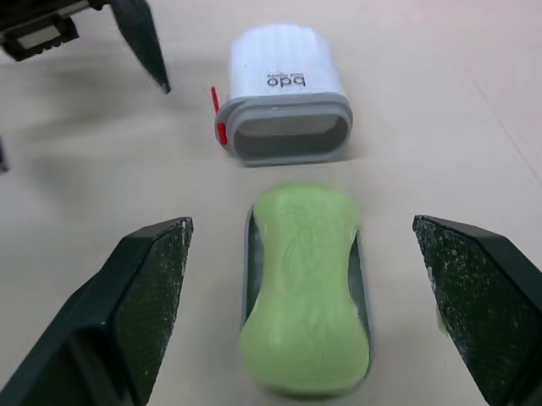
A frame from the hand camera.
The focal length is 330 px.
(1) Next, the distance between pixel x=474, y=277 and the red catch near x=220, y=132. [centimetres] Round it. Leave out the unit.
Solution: 16
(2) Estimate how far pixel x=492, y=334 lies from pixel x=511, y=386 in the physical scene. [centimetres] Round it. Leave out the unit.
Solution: 1
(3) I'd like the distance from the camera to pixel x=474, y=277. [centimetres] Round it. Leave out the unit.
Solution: 7
